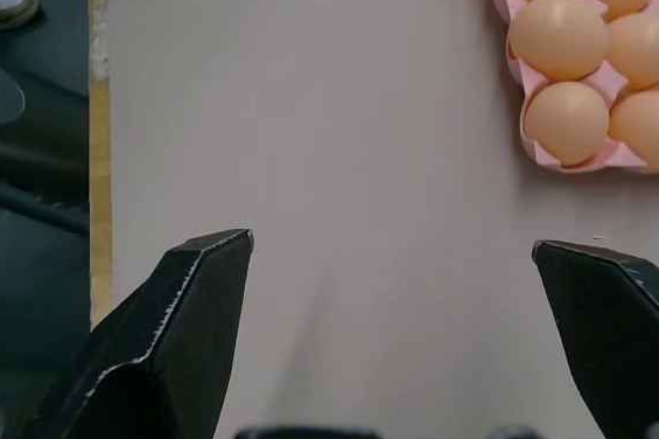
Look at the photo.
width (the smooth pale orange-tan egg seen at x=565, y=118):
3.7 cm.
